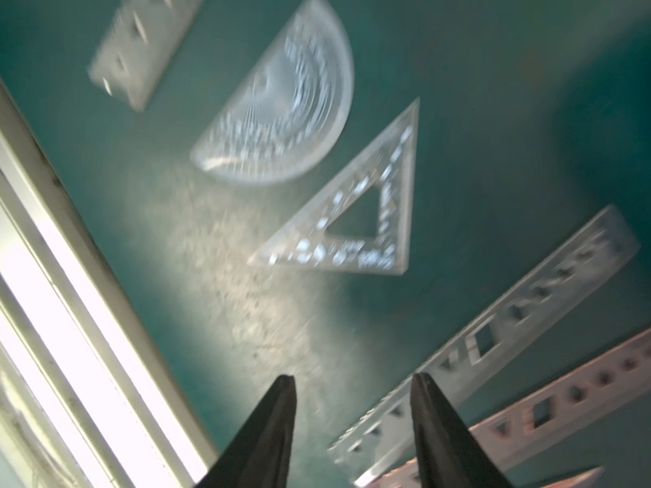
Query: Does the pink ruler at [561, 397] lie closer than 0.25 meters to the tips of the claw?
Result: yes
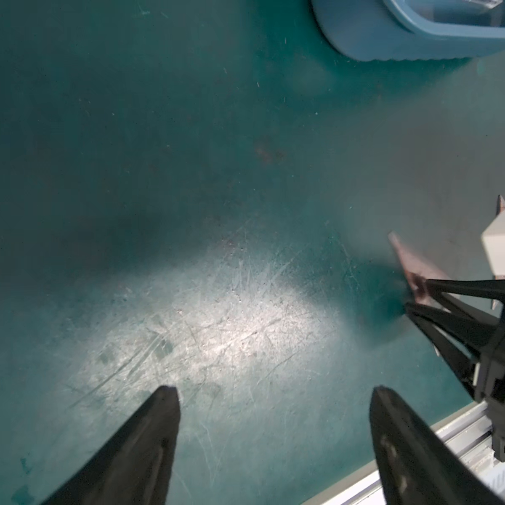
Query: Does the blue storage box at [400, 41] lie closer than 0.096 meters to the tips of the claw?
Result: no
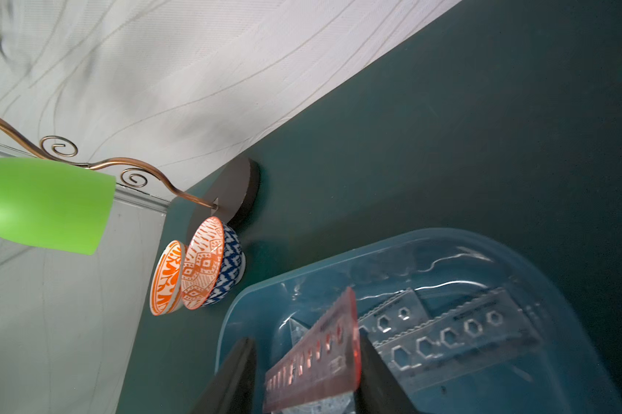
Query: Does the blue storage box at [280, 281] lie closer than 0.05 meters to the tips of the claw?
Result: no
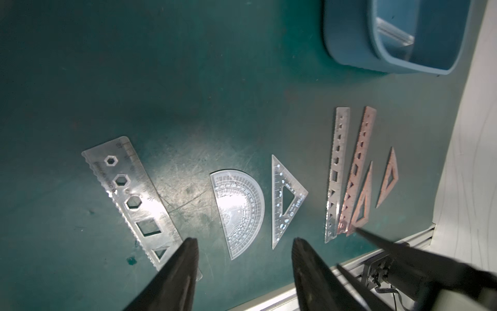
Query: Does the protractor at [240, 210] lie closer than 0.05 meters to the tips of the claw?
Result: no
